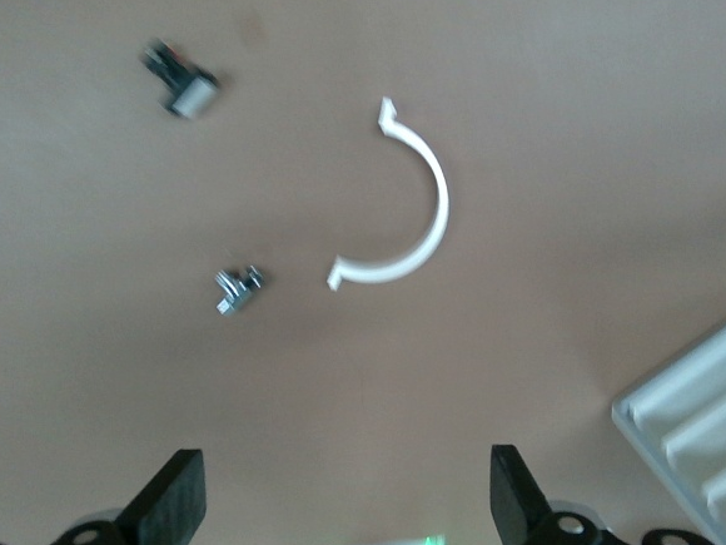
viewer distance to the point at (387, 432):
58.8 cm
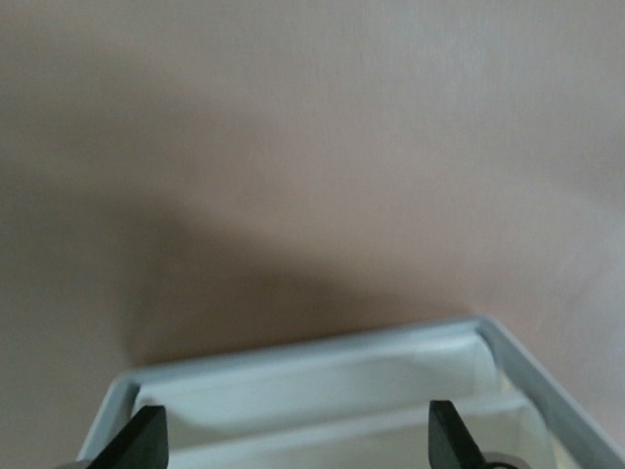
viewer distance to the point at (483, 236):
32.2 cm
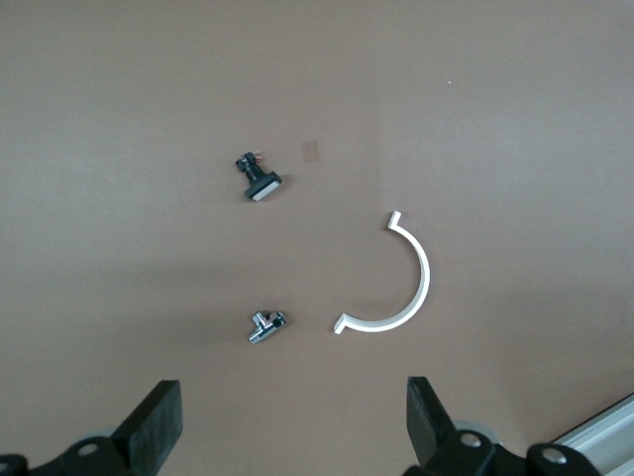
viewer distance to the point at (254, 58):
53.4 cm
